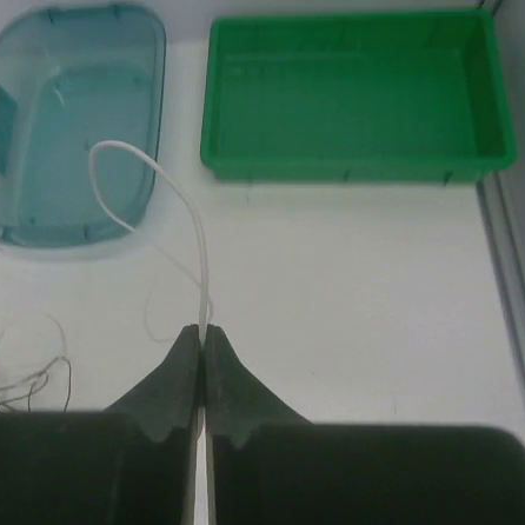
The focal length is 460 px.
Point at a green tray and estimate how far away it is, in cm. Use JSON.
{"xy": [393, 94], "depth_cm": 67.8}
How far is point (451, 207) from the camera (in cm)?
60.9
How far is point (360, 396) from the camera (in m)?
0.529
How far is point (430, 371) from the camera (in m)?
0.534
